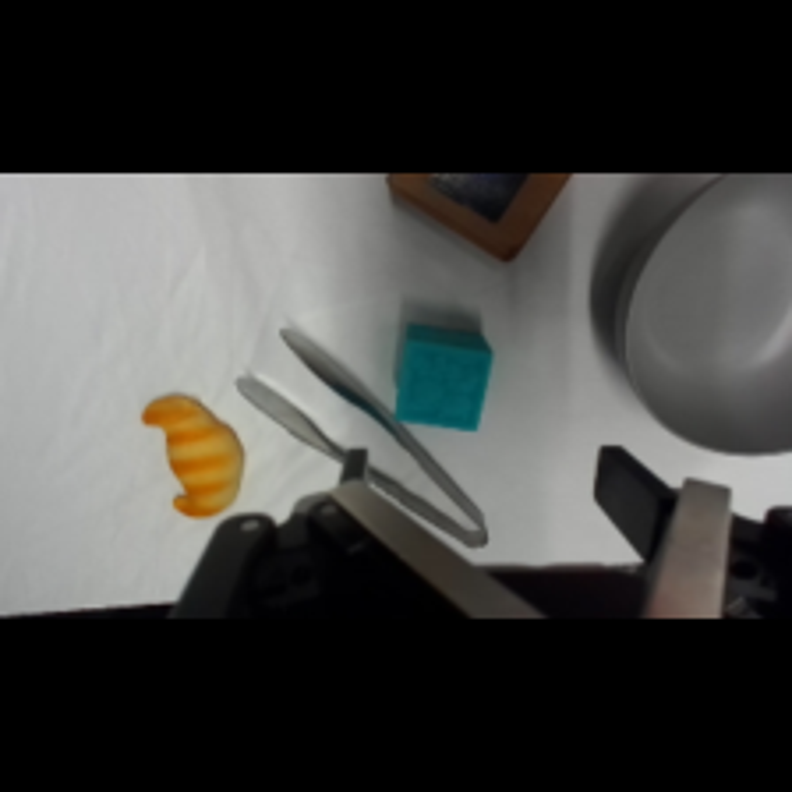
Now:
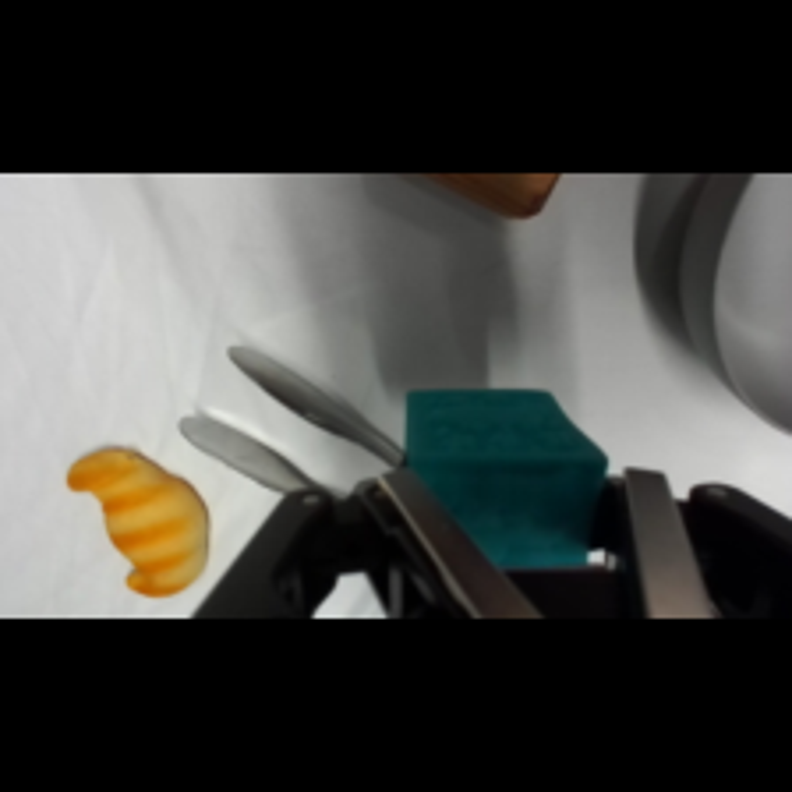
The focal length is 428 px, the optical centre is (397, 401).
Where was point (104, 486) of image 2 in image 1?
[170, 422]
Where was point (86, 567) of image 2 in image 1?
[143, 488]
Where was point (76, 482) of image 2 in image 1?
[148, 418]
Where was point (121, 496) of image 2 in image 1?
[182, 432]
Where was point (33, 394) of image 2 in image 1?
[127, 346]
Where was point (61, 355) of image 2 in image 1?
[153, 320]
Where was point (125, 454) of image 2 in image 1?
[188, 401]
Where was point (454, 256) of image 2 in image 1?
[455, 279]
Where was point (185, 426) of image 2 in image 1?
[239, 383]
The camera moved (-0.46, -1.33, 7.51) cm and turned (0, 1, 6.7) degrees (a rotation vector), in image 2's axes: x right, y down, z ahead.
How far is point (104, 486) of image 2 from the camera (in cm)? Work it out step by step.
In image 1: (170, 422)
Lens distortion: small
With the camera's turn undone = (170, 422) rotated by (0, -1, -6.7) degrees = (164, 449)
Parallax in x = 164 − 104 = 60 px
Pixels from centre = 164 − 397 = -233 px
Depth = (focal length × move right − pixels from centre × move ahead) ÷ parallax = (428 × (-0.46) − (-233) × 7.51) ÷ 60 = (-196.88 − (-1749.83)) ÷ 60 = 1552.95 ÷ 60 = 25.9 cm
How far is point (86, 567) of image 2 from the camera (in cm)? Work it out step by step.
In image 1: (143, 488)
Lens distortion: small
With the camera's turn undone = (143, 488) rotated by (0, -1, -6.7) degrees = (145, 519)
Parallax in x = 145 − 86 = 59 px
Pixels from centre = 145 − 397 = -252 px
Depth = (focal length × move right − pixels from centre × move ahead) ÷ parallax = (428 × (-0.46) − (-252) × 7.51) ÷ 59 = (-196.88 − (-1892.52)) ÷ 59 = 1695.64 ÷ 59 = 28.7 cm
